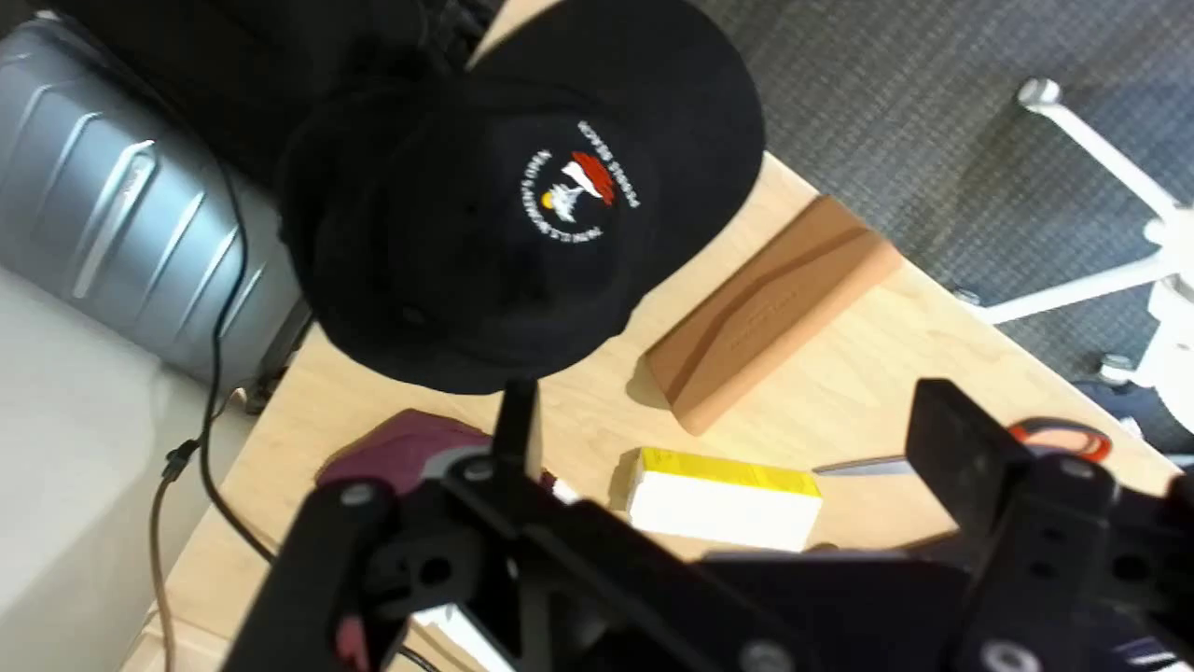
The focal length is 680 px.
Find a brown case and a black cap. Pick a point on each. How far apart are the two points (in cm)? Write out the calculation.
Brown case: pixel (826, 258), depth: about 40.5 cm
Black cap: pixel (507, 192), depth: about 34.3 cm
Difference in the image plane: about 18.2 cm
Depth difference = 40.5 - 34.3 = 6.2 cm
Total distance = sqrt(difference in the image plane^2 + depth difference^2) = sqrt(18.2^2 + 6.2^2) = 19.2 cm
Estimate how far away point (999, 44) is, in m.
1.097
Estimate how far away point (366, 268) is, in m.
0.348
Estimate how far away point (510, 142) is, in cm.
33.9
